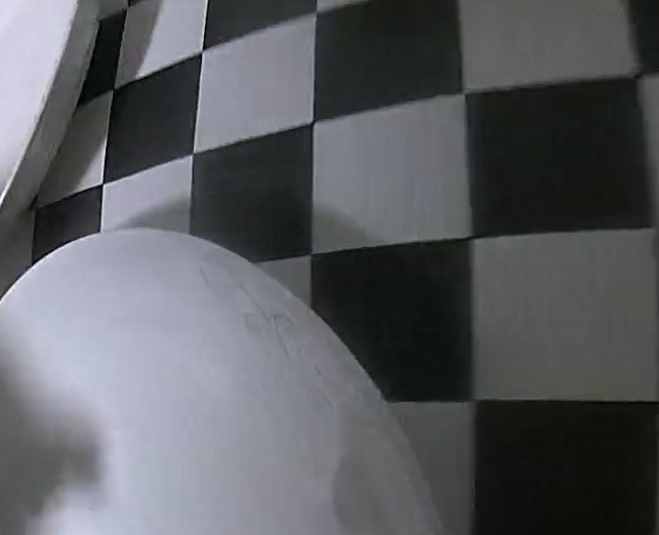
[request] checking depth order, the point at (283, 75) or the point at (118, 29) nearer the camera?
[reply] The point at (283, 75)
[request] 9 centimetres — is the point at (385, 95) closer than that to the camera? Yes or no?
[reply] No
[request] Estimate how far from the lens the point at (398, 139) is. (Unit: centimetres)
[reply] About 16.1 centimetres
[request] Please report the distance between the lens and the point at (240, 56). (Unit: centimetres)
[reply] About 19.4 centimetres
